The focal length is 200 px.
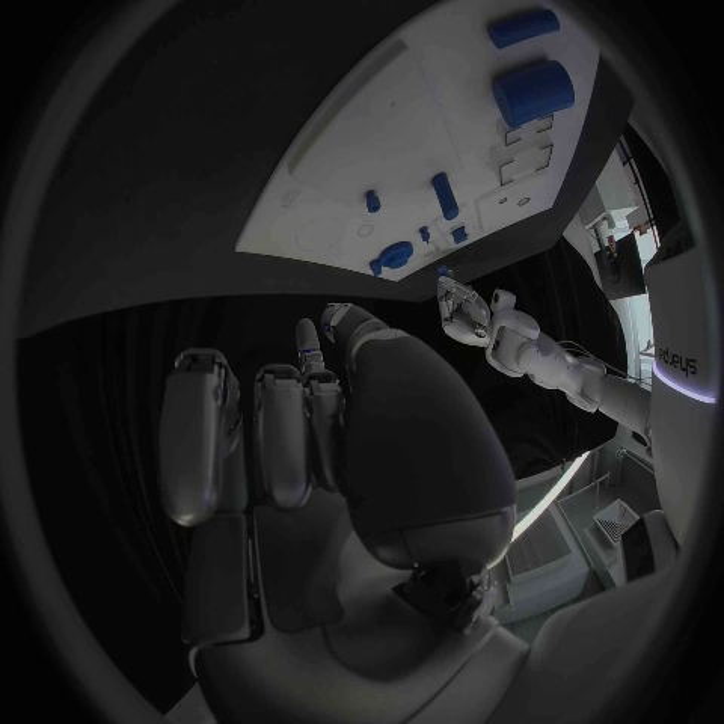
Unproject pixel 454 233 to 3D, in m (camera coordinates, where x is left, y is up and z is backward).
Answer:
(-0.160, 0.168, -0.286)

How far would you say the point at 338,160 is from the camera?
121 mm

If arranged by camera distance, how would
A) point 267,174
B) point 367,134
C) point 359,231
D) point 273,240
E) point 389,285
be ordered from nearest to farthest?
point 367,134 < point 267,174 < point 273,240 < point 359,231 < point 389,285

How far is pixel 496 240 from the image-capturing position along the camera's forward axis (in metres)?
0.391

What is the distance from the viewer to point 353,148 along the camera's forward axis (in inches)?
4.49

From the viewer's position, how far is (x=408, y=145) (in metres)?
0.120

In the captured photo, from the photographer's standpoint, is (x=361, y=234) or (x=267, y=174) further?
(x=361, y=234)

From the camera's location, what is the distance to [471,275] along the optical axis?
2.143 feet

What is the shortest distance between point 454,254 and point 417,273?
107 mm

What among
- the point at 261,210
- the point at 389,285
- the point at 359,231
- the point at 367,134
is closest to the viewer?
the point at 367,134

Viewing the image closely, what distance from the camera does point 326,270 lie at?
335mm

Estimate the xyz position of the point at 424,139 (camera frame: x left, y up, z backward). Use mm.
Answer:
(-52, 138, -116)

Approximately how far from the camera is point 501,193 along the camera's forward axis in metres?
0.201

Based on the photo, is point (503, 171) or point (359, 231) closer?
point (503, 171)

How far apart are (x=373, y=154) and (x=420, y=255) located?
0.277 meters

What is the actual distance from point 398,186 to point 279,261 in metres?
0.175

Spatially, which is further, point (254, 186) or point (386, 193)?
point (386, 193)

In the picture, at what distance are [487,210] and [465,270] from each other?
37.5 cm

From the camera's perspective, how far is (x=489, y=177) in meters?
0.179

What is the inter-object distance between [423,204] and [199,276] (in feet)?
0.916

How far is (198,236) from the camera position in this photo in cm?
15.0

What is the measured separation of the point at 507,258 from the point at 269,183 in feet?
2.435

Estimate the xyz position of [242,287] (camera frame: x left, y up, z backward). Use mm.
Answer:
(176, 90, -273)
